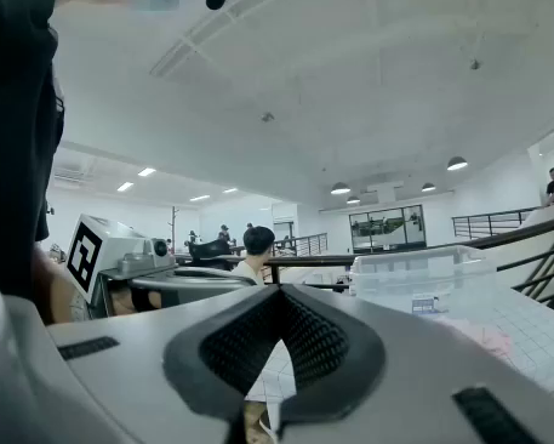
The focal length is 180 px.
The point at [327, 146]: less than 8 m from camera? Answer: Yes
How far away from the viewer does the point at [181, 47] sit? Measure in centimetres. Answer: About 141.3 cm from the camera.
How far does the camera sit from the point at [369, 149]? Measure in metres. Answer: About 4.766 m from the camera.
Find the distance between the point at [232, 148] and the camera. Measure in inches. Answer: 126.2 in or so.
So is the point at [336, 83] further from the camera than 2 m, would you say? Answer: Yes
